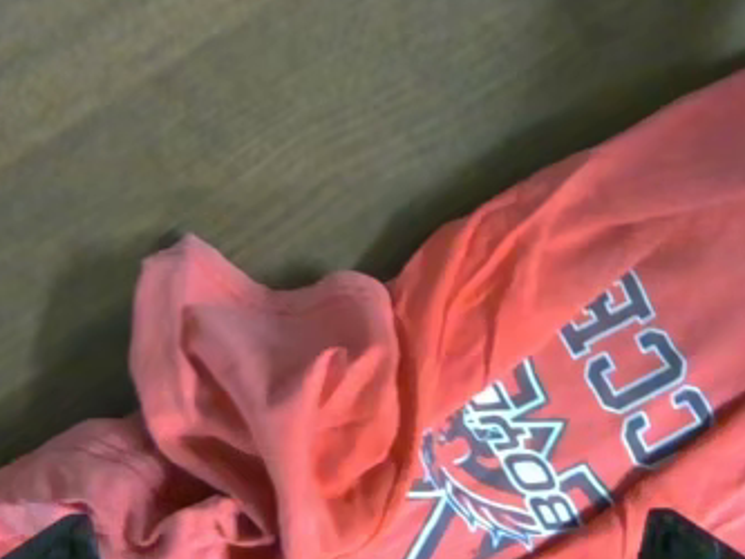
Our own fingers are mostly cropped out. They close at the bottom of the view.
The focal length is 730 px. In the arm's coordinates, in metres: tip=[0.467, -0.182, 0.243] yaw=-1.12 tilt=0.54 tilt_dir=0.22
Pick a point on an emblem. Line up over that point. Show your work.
Emblem: pixel (497, 477)
Where the gripper would land: (309, 415)
Gap right in the image ≈ 0.094 m
Gap up in the image ≈ -0.037 m
Image right, in the arm's axes = (cos(yaw), sin(yaw)) = (cos(-1.12), sin(-1.12)) = (0.436, -0.900)
Image up, in the arm's axes = (-sin(yaw), cos(yaw)) = (0.900, 0.436)
Move = gap right × image right + gap up × image up = 0.094 × (0.436, -0.900) + (-0.037) × (0.900, 0.436) = (0.008, -0.101) m
New position = tip + move = (0.467, -0.182) + (0.008, -0.101) = (0.475, -0.283) m
Length of the move = √(0.008² + (-0.101)²) = 0.101 m
Lined up already (within 0.02 m)? 0.101 ≥ 0.02, so no
